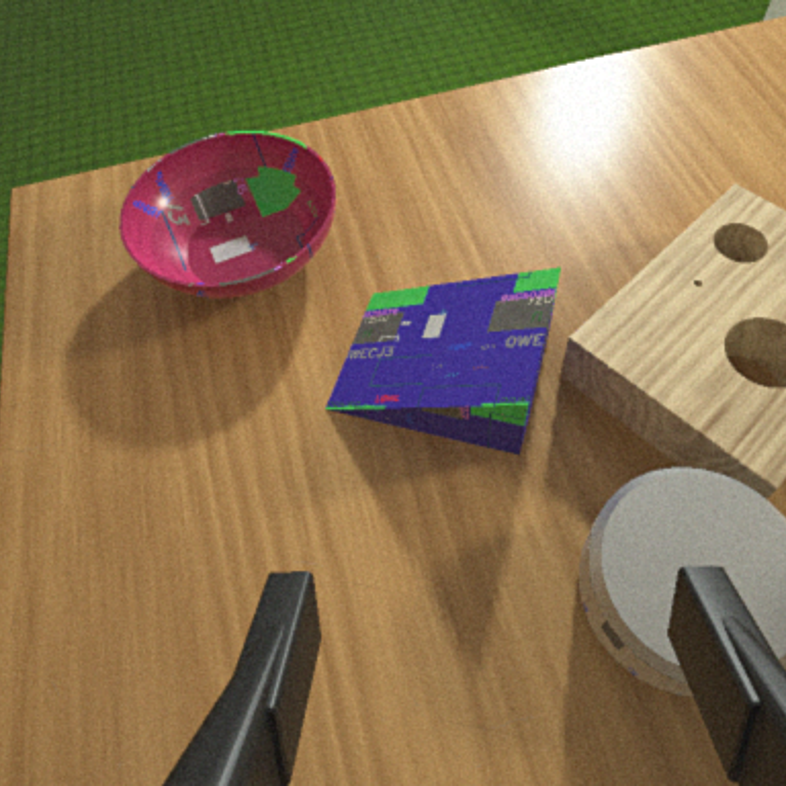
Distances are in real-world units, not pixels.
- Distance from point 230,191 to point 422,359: 17.7cm
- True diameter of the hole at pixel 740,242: 2.7cm
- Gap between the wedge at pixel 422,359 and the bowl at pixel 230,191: 3.7cm
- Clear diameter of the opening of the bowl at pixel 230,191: 11.3cm
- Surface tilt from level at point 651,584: 0 degrees
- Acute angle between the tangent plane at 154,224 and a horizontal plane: 53 degrees
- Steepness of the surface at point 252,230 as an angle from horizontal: 0 degrees
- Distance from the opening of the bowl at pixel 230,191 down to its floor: 3.2cm
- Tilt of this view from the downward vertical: 31 degrees
